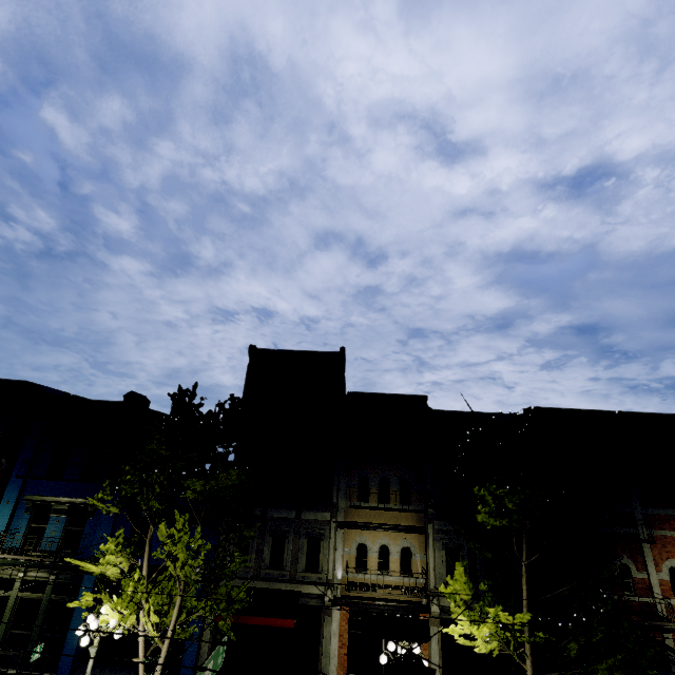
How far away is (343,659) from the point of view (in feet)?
44.3

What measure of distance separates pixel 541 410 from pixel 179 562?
1712 centimetres

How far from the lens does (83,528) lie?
15.8 meters

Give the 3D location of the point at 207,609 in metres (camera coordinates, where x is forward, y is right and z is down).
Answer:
(12.17, -4.70, 9.79)

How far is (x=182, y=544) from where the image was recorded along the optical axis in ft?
36.6

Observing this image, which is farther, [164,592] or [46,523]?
[46,523]

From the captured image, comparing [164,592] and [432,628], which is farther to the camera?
[432,628]

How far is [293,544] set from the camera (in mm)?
15133

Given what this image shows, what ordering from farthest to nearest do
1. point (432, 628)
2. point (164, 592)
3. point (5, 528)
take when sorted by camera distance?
point (5, 528) > point (432, 628) > point (164, 592)

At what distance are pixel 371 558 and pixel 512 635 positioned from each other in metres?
6.81

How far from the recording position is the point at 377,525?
15.3 m

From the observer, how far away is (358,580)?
14.7m

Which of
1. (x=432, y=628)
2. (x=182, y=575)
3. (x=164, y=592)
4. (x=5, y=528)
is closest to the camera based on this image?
(x=182, y=575)

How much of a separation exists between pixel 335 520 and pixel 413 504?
3704 mm

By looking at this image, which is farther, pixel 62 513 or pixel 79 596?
pixel 62 513

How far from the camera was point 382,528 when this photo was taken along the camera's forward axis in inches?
607

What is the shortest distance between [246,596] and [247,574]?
3.61ft

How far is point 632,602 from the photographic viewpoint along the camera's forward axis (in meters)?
12.9

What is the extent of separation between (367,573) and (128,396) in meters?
14.2

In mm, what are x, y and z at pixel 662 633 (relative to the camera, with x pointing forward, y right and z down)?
(13531, 13045, 11861)

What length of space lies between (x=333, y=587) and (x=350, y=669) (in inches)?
109

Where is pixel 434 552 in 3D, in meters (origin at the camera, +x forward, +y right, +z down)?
(14.70, 4.20, 9.35)

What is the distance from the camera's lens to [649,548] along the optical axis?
14578 millimetres
